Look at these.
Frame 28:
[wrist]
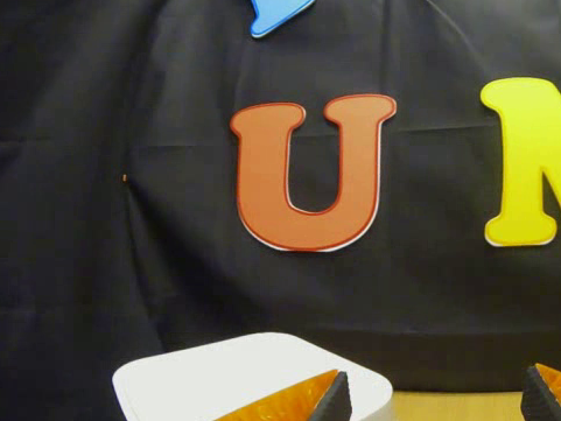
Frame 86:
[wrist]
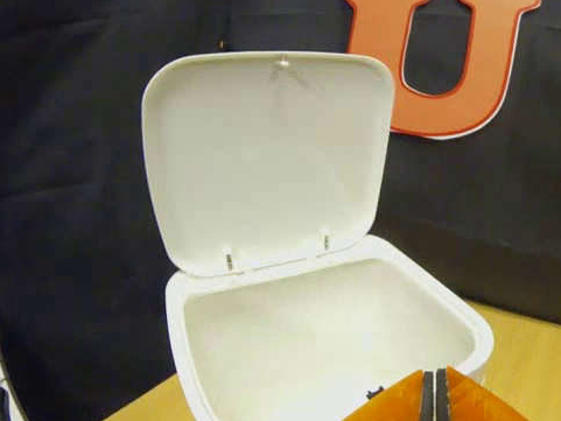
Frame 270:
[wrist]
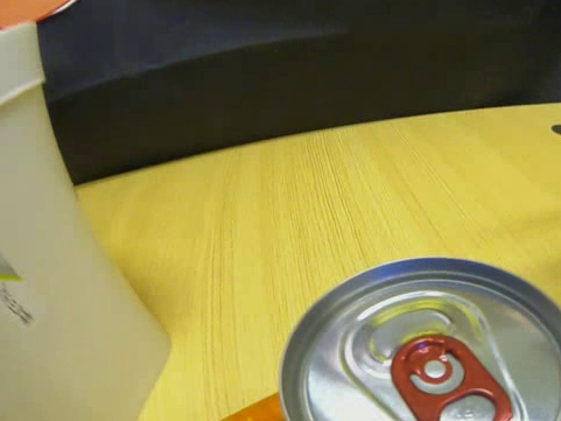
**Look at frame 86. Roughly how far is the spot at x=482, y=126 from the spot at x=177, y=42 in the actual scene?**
roughly 24.7 inches

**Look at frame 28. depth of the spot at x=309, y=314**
roughly 24.3 inches

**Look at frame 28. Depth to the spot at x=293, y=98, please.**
roughly 26.4 inches

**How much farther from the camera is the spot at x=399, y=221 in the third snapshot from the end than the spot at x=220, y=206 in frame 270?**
3.6 inches

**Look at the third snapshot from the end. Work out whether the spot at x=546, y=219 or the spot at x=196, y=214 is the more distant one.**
the spot at x=196, y=214

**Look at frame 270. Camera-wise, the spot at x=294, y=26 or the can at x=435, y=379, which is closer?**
the can at x=435, y=379

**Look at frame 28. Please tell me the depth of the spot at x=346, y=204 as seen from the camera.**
roughly 23.5 inches

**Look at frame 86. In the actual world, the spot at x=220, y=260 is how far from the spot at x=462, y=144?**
roughly 14.8 inches

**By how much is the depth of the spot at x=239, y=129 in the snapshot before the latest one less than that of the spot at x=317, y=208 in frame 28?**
14.3 inches

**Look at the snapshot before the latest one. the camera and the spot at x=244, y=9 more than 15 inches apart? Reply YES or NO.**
YES

